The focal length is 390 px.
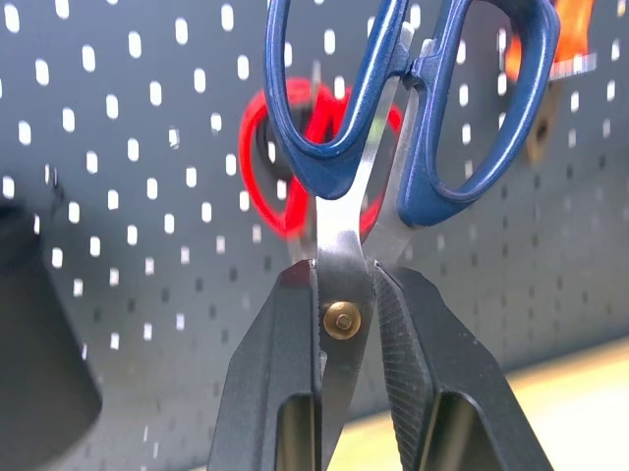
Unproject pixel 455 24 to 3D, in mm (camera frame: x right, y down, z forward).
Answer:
(34, -52, 93)

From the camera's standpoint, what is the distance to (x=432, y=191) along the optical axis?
3.78 inches

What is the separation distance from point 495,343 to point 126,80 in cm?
27.7

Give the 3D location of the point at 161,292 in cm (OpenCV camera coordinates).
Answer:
(-8.6, 3.2, 21.8)

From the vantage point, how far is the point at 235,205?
0.201 meters

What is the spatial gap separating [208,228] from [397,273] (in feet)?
0.446

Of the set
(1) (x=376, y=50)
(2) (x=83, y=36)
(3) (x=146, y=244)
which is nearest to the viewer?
(1) (x=376, y=50)

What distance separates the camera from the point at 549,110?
0.202m

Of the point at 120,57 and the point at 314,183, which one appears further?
the point at 120,57

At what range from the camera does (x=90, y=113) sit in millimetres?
182

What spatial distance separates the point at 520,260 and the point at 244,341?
0.225 meters

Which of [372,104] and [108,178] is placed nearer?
[372,104]

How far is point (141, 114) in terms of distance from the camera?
183 mm

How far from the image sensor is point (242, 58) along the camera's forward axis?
0.177 metres

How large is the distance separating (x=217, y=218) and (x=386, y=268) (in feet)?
0.422

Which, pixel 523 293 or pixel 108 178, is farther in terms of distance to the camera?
pixel 523 293

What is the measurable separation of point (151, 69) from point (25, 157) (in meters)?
0.077

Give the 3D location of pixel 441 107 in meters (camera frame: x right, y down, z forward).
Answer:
(0.031, -0.032, 0.095)

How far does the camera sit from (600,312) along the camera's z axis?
0.269m

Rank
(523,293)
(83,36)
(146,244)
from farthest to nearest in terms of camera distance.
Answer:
(523,293), (146,244), (83,36)

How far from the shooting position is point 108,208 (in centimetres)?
19.7

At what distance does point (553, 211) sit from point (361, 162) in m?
0.188

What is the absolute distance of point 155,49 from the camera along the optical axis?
0.174m
